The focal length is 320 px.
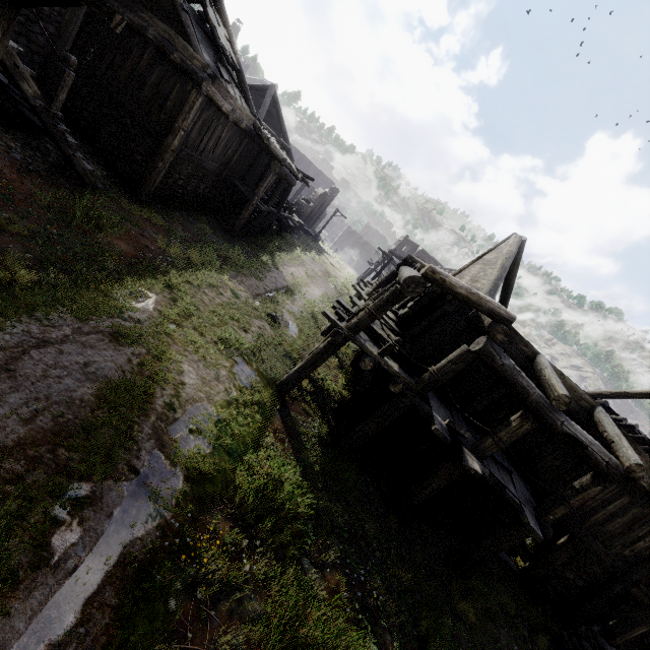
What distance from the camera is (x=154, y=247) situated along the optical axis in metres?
10.9

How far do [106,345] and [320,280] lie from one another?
18736 mm

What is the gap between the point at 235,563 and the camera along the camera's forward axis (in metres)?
4.73

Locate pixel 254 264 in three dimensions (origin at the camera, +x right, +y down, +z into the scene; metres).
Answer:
(-3.58, -3.07, 16.50)

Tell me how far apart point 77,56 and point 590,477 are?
21121 mm

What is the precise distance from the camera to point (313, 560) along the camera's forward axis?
241 inches

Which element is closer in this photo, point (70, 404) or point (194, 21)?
point (70, 404)

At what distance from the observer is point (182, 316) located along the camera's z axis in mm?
8641

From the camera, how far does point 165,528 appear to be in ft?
14.4

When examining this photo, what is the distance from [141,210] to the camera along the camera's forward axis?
12281 millimetres

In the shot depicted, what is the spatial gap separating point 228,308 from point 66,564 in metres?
8.13

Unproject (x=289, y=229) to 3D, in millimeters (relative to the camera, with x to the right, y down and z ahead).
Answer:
(-3116, -8536, 28906)

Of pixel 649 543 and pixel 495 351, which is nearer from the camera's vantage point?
pixel 495 351

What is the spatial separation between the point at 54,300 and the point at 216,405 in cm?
357

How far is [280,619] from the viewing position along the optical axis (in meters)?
4.48

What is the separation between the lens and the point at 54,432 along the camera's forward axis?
4.34 metres

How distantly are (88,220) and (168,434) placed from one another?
721cm

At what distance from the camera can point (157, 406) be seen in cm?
581

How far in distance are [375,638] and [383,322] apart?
913 centimetres

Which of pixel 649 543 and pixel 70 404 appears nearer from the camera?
pixel 70 404

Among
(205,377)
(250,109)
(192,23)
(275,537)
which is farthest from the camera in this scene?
(250,109)

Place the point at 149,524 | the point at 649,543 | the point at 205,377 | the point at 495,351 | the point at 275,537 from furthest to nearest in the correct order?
the point at 649,543
the point at 495,351
the point at 205,377
the point at 275,537
the point at 149,524

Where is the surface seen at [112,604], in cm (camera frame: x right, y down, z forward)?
(-226, 298, 346)
